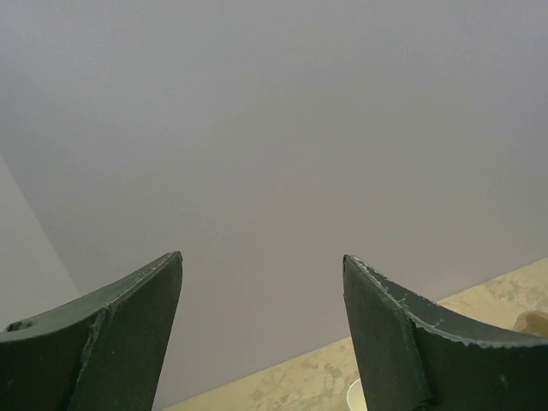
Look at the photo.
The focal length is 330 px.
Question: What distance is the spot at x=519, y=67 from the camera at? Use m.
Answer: 0.706 m

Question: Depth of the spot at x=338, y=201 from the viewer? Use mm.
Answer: 705 mm

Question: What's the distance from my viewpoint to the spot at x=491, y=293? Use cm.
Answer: 84.6 cm

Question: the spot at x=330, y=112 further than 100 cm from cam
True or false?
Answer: false

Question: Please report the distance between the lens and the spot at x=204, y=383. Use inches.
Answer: 30.4 in

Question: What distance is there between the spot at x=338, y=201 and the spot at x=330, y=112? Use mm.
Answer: 184 mm

